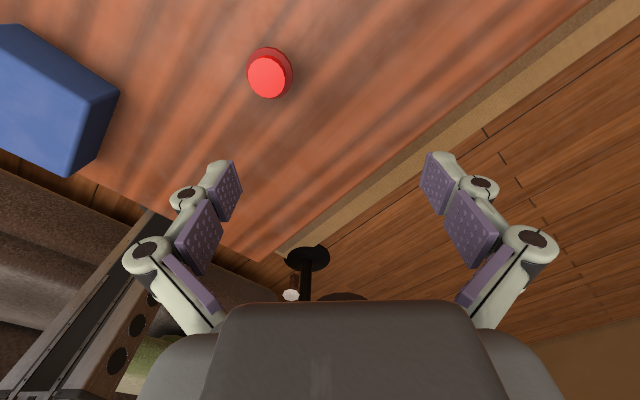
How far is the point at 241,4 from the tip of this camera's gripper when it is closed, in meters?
0.22

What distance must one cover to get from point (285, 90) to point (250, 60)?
0.140 feet

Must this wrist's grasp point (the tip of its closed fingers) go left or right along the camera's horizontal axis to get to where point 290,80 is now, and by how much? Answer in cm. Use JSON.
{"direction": "left", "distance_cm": 3.6}

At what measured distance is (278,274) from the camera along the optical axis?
1.88 metres

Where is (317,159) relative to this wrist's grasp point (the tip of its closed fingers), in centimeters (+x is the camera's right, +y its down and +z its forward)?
(-0.9, -4.3, 21.1)

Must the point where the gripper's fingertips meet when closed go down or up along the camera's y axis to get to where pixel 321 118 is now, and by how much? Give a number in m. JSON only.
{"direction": "up", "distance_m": 0.090}

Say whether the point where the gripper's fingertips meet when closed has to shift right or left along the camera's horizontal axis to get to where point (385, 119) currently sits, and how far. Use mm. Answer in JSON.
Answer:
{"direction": "right", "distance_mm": 80}

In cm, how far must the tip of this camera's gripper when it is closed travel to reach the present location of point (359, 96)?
19.6

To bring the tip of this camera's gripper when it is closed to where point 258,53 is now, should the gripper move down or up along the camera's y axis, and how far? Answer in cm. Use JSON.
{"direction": "up", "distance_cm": 12.7}

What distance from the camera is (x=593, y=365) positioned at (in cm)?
235.2

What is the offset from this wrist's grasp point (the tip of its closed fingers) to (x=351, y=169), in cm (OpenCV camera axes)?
(4.2, -3.0, 22.2)

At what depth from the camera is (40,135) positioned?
26.8 centimetres

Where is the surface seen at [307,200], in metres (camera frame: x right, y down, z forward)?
(-0.021, 0.001, 0.399)

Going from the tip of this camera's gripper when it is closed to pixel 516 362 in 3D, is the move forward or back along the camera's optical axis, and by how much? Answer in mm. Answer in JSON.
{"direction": "back", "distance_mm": 97}

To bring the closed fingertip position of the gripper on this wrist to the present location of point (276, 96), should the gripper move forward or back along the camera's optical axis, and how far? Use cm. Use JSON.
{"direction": "forward", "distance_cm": 12.0}

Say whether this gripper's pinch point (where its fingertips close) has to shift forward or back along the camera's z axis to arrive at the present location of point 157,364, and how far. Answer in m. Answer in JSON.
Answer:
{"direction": "back", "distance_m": 0.094}

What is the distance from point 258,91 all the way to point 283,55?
0.04 m

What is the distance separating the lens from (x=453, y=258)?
1751 mm

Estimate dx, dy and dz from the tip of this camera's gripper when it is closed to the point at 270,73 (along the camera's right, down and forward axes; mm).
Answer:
(-53, -106, 91)

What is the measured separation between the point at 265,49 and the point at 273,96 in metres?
0.04
